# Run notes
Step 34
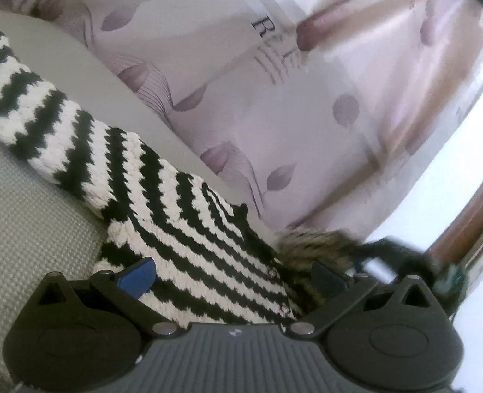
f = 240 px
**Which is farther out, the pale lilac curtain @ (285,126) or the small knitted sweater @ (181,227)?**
the pale lilac curtain

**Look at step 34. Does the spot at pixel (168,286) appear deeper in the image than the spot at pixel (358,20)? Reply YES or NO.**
NO

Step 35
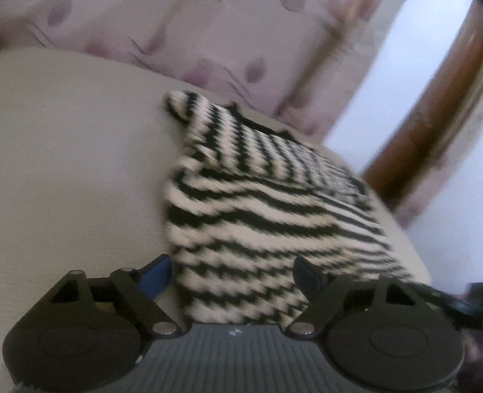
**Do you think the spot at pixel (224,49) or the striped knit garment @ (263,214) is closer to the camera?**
the striped knit garment @ (263,214)

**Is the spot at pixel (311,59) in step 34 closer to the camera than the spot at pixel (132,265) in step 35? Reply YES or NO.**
NO

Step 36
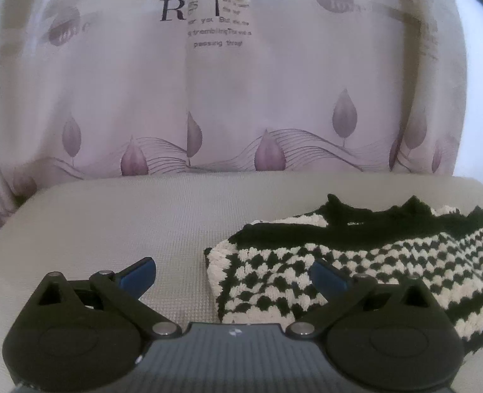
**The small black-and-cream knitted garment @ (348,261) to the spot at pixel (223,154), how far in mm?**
approx. 295mm

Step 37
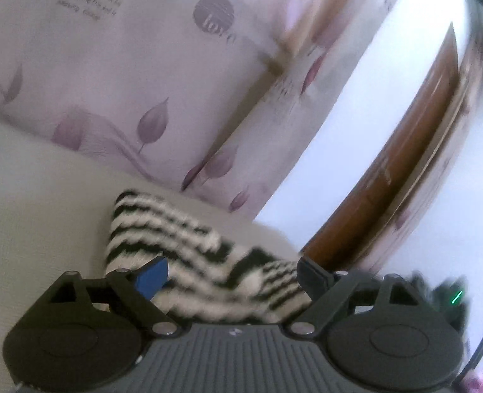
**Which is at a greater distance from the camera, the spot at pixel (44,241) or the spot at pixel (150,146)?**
the spot at pixel (150,146)

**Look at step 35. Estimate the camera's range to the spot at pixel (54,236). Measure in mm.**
approx. 114mm

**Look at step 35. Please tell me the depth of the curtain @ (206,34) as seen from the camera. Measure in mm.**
approx. 431mm

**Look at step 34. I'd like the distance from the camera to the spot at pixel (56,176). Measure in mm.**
approx. 122mm

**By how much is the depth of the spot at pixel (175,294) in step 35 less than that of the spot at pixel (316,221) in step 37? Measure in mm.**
743mm

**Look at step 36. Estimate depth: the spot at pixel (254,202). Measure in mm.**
approx. 325mm

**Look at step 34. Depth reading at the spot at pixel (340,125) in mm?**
approx. 508mm

